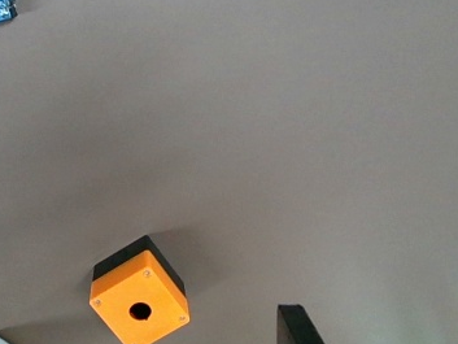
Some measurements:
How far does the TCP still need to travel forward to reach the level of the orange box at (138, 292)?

~12.3 in

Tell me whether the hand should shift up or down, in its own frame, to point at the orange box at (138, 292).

down

